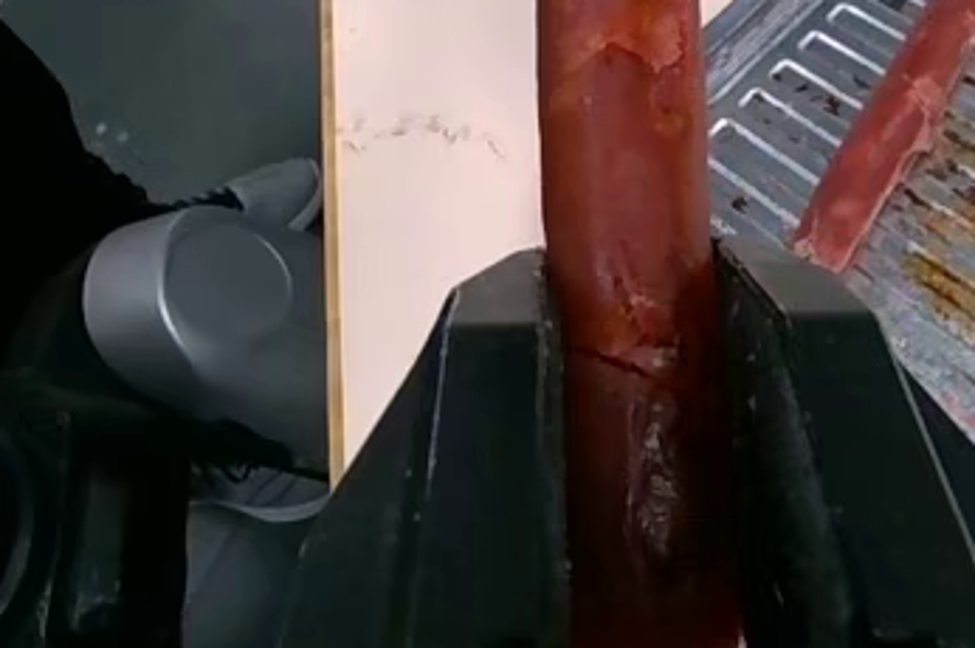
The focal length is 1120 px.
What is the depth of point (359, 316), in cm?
27.8
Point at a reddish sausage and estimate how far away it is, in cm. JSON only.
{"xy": [618, 52], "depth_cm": 9.3}
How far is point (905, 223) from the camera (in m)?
0.26
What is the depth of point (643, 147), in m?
0.09
